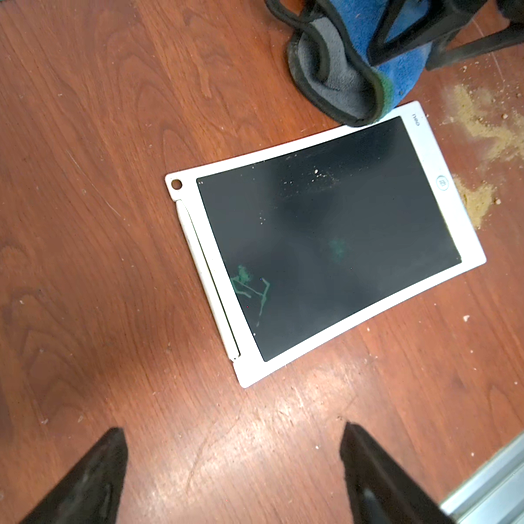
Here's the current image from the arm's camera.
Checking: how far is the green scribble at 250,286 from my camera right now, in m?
That's 0.225 m.
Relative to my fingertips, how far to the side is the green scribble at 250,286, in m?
Probably 0.011 m to the right.
